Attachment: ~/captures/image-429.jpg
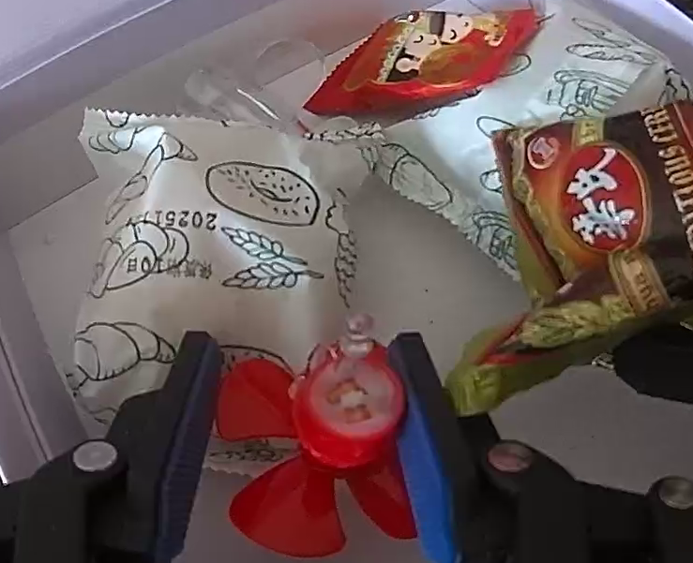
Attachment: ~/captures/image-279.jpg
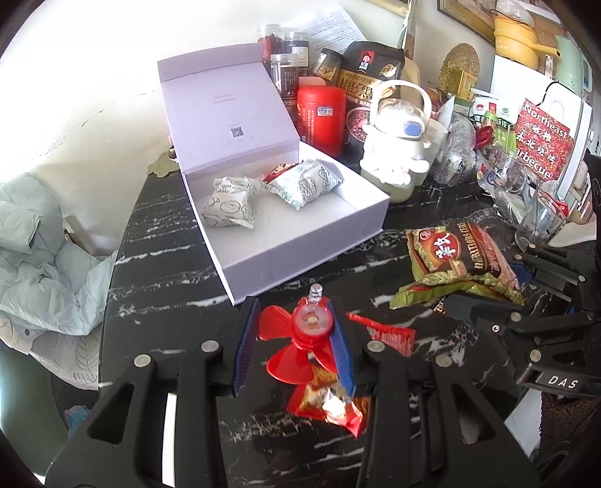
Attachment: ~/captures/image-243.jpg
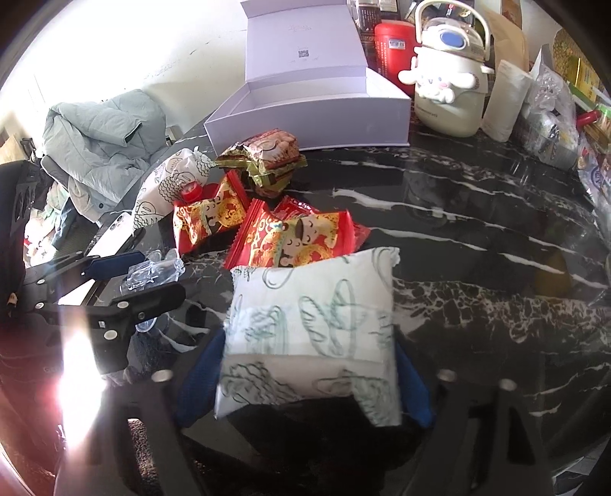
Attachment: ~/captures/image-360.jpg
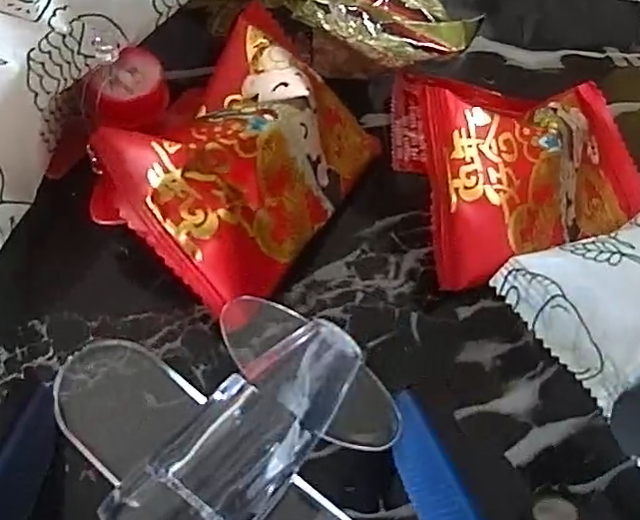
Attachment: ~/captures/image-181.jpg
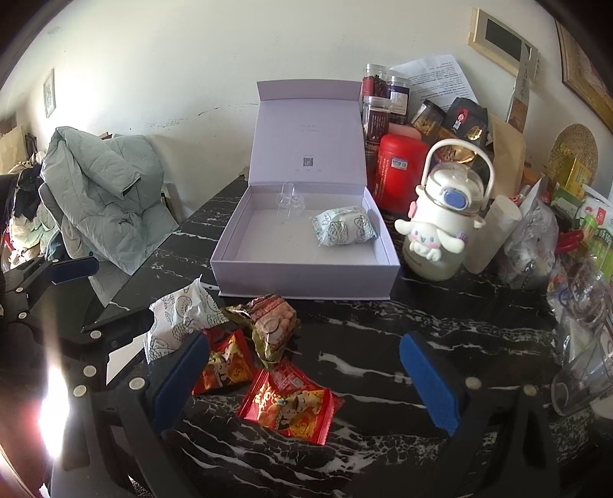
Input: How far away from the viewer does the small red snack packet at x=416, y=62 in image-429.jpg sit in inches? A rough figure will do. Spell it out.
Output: seven inches
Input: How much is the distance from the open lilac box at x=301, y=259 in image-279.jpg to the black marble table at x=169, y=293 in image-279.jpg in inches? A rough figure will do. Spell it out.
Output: six inches
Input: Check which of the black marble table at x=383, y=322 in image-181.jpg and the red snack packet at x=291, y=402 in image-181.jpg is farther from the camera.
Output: the black marble table
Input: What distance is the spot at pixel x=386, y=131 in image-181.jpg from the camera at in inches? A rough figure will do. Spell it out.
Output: sixteen inches
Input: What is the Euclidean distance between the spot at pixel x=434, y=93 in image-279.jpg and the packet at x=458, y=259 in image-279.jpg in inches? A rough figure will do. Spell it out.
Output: twenty-eight inches
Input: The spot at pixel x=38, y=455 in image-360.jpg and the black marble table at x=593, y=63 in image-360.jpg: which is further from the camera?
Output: the black marble table at x=593, y=63 in image-360.jpg
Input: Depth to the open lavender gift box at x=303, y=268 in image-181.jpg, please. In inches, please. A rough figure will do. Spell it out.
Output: ten inches
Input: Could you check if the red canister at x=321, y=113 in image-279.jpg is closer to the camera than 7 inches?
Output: no
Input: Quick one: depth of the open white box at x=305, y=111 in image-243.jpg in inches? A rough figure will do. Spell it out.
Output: eight inches
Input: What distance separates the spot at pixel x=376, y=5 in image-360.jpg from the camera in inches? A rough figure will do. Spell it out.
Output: six inches
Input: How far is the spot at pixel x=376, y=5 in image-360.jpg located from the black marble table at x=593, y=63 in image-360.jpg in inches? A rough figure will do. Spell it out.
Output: five inches
